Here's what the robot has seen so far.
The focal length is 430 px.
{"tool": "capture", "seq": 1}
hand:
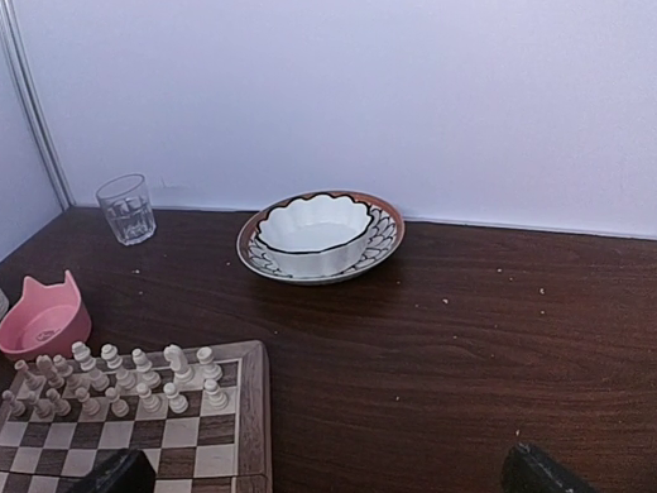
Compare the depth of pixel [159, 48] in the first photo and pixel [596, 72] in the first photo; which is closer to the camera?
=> Pixel [596, 72] in the first photo.
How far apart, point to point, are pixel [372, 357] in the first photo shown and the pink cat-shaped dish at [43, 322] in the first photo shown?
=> ~42.1 cm.
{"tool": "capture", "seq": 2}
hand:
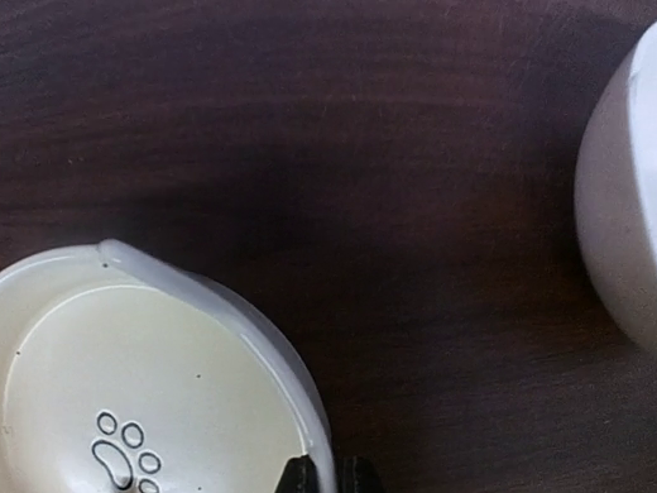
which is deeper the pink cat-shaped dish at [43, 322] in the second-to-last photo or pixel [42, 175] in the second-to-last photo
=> Pixel [42, 175] in the second-to-last photo.
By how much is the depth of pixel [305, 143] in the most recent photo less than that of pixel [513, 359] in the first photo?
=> 22.4 cm.
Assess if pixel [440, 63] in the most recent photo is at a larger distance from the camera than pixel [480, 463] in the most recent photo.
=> Yes.
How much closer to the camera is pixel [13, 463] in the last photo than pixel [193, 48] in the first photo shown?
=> 47.3 cm.
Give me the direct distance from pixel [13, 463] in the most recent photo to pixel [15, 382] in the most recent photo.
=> ~3.0 cm.
